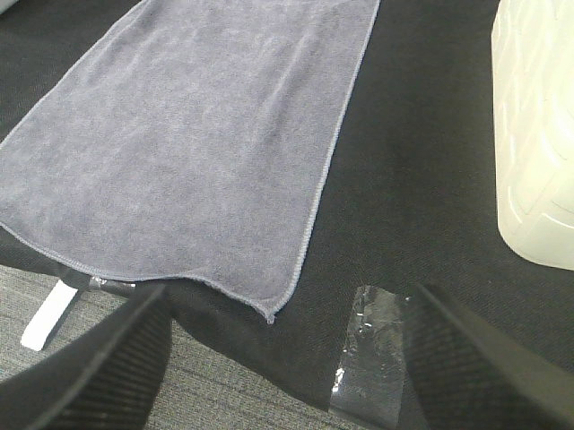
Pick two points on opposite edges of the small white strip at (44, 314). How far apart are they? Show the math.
Actual size ≈ 6.1 cm
Endpoints: (37, 310), (57, 322)
Size in pixels = sqrt((57 - 37)^2 + (322 - 310)^2) = 23 px
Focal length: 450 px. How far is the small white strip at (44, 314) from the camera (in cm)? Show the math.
Distance from the camera = focal length * actual size / size in pixels = 450 * 6.1 / 23 = 119.3 cm
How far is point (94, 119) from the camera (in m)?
0.445
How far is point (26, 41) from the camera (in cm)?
51.9
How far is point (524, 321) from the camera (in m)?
0.320
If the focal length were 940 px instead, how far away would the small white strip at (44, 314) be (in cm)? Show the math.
Distance from the camera = focal length * actual size / size in pixels = 940 * 6.1 / 23 = 249.3 cm
